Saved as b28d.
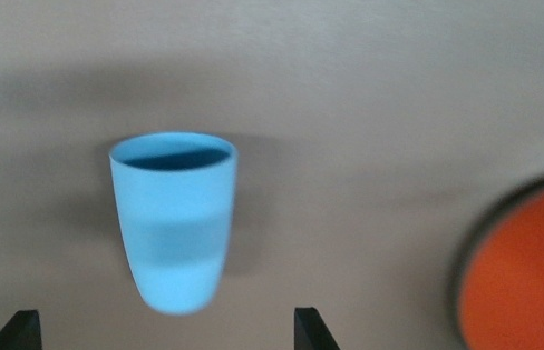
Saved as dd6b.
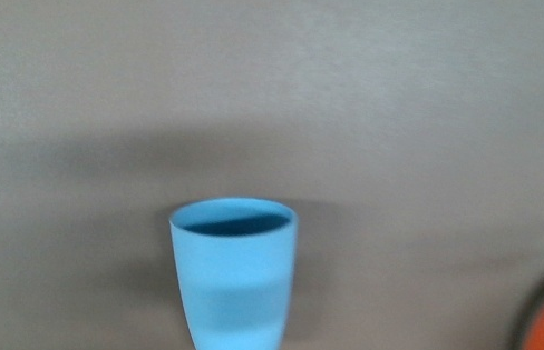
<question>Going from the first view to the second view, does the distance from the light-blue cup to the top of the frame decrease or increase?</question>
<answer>increase</answer>
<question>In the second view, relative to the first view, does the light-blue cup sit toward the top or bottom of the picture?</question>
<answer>bottom</answer>
